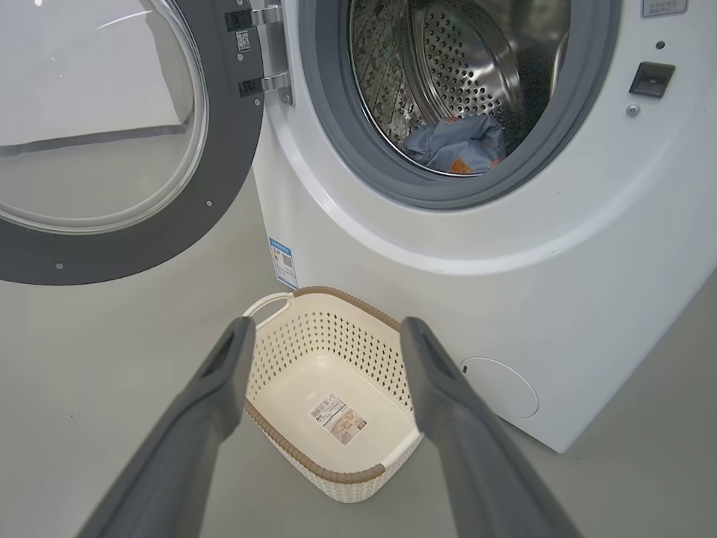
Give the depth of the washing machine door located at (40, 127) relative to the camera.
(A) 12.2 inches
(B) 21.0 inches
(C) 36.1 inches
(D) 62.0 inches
(A) 12.2 inches

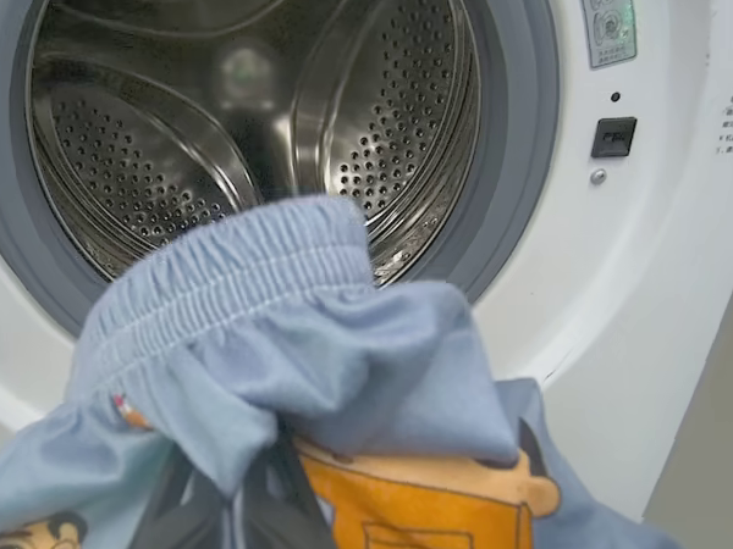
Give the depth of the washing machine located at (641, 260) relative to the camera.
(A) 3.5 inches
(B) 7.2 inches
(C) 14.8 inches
(C) 14.8 inches

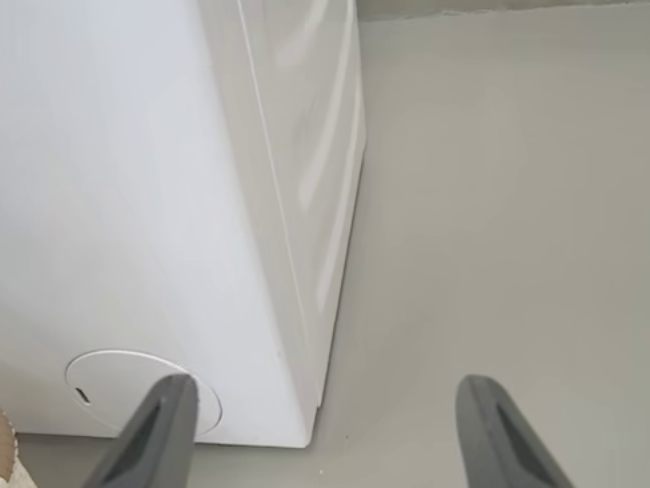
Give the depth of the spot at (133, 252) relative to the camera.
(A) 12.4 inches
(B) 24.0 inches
(A) 12.4 inches

